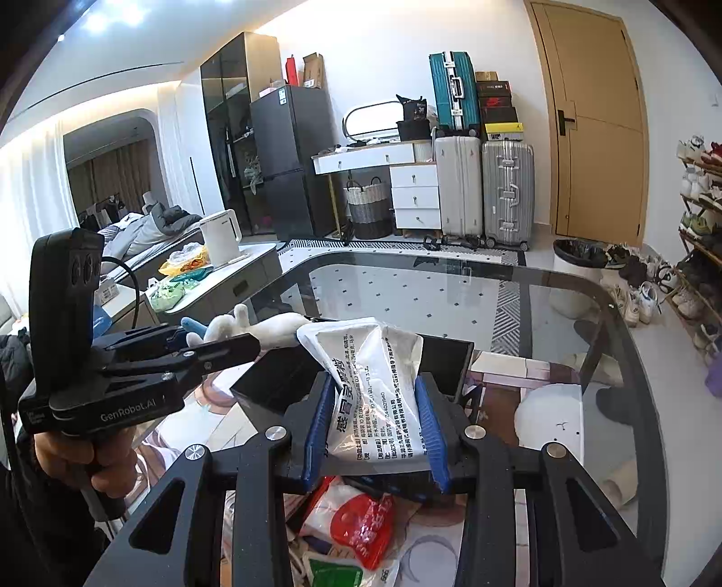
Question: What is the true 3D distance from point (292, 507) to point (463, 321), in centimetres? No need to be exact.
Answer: 32 cm

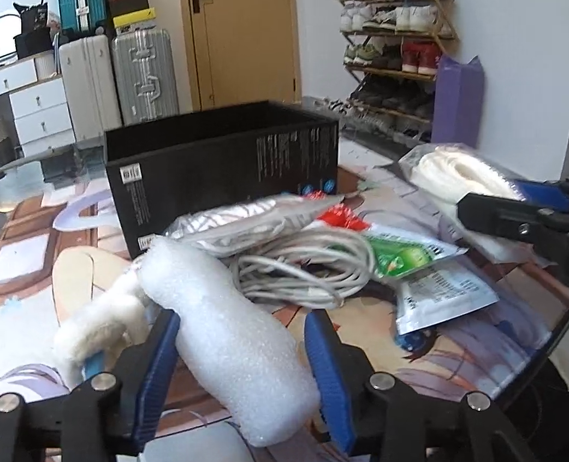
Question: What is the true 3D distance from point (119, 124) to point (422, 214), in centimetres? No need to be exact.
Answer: 189 cm

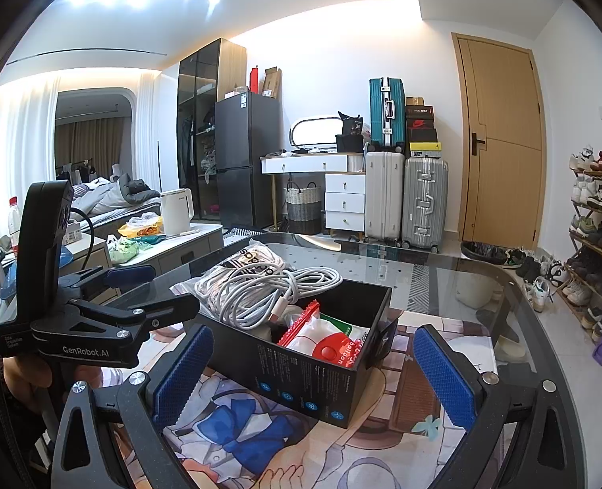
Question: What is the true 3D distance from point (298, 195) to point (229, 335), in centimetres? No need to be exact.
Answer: 202 cm

